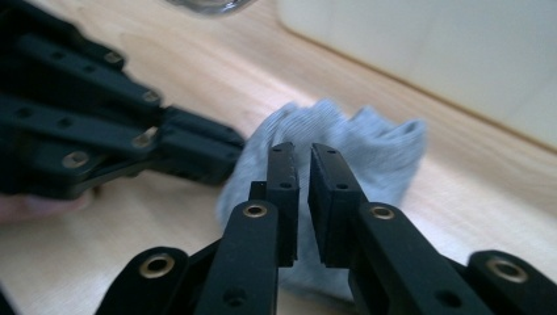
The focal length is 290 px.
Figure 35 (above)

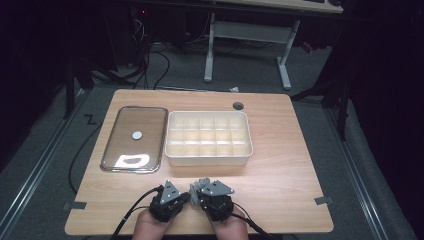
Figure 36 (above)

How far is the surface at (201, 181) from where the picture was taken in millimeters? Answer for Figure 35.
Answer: 134 millimeters.
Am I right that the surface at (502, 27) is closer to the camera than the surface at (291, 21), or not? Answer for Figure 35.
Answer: Yep.
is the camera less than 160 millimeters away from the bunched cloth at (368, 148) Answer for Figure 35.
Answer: Yep.
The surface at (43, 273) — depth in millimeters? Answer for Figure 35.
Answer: 127 millimeters.
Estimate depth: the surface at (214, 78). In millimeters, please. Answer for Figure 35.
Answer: 190 millimeters.
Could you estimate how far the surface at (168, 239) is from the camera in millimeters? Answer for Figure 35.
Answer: 134 millimeters.
